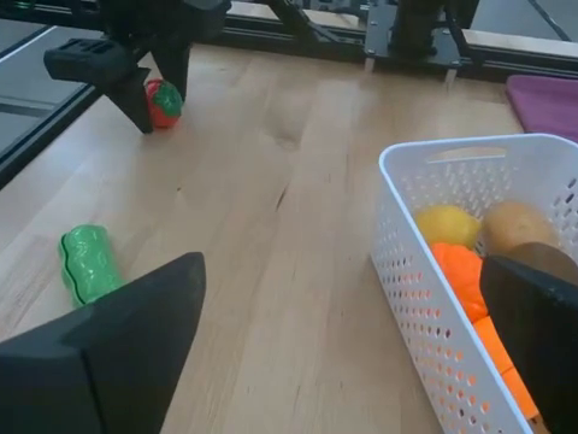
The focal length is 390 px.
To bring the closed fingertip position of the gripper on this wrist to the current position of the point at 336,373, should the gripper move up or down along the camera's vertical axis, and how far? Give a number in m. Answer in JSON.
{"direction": "down", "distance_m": 0.075}

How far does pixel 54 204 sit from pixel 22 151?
0.262 feet

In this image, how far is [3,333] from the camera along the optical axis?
241 millimetres

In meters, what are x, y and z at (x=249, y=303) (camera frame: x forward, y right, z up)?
(0.263, -0.026, -0.057)

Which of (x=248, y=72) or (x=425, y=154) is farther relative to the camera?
(x=248, y=72)

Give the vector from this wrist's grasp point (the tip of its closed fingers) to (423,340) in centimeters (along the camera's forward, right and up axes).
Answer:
(10.6, 6.0, -5.0)

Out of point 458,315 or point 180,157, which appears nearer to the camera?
point 458,315

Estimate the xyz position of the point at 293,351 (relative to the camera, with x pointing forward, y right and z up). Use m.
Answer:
(0.240, 0.003, -0.082)

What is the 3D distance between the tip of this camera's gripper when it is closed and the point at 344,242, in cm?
19.7

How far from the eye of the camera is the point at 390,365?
0.236 metres

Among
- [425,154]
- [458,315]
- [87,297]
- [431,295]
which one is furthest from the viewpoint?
[425,154]

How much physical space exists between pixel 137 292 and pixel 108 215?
10.02 inches

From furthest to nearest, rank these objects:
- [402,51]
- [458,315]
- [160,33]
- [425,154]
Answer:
[402,51] → [160,33] → [425,154] → [458,315]

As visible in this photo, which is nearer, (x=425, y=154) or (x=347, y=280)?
(x=425, y=154)

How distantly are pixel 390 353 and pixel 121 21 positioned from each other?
0.344 metres

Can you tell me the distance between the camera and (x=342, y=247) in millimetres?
300

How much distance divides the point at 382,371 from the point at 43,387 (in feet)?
0.696

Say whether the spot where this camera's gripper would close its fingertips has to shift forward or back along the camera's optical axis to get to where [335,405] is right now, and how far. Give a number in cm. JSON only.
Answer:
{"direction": "forward", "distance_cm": 10.9}

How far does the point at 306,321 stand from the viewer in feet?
0.837

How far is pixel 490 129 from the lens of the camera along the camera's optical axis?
42.7 cm

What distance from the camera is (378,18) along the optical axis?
0.549m

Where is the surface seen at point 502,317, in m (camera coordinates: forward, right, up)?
(0.094, 0.052, -0.025)

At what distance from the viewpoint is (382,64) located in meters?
0.516

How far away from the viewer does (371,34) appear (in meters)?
0.523

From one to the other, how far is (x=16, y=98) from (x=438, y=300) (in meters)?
2.244

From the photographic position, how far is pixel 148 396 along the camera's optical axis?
8.2 cm

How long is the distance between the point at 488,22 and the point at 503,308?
11.062 feet
